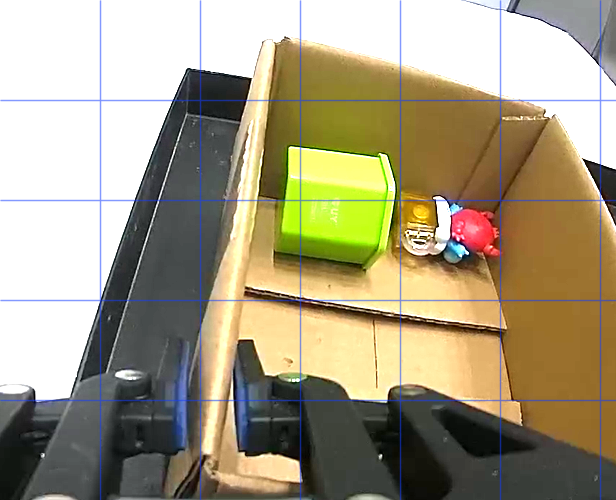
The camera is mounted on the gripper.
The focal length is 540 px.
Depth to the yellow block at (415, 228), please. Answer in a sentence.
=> The camera is separated from the yellow block at (415, 228) by 0.276 m.
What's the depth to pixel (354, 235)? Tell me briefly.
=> The z-distance from the camera to pixel (354, 235) is 0.242 m.
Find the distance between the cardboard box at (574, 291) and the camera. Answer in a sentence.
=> The camera is separated from the cardboard box at (574, 291) by 0.216 m.
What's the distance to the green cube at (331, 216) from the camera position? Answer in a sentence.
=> From where the picture was taken, the green cube at (331, 216) is about 0.238 m away.
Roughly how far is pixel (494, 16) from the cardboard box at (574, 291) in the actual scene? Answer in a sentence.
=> Measured in 3D, the distance from pixel (494, 16) to the cardboard box at (574, 291) is 0.512 m.
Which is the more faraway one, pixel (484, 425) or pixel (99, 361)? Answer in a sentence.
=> When pixel (484, 425) and pixel (99, 361) are compared by camera distance, the farther is pixel (99, 361).
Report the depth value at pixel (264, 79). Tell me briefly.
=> From the lens, pixel (264, 79) is about 0.202 m away.
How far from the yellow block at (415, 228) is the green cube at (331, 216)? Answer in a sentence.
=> Measured in 3D, the distance from the green cube at (331, 216) to the yellow block at (415, 228) is 0.059 m.
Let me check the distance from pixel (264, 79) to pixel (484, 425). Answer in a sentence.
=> The direct distance between pixel (264, 79) and pixel (484, 425) works out to 0.159 m.
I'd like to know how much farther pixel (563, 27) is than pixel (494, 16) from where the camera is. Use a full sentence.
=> The distance from the camera to pixel (563, 27) minus the distance to pixel (494, 16) comes out to 0.717 m.
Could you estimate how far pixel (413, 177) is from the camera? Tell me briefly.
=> Measured from the camera, pixel (413, 177) is 0.283 m away.
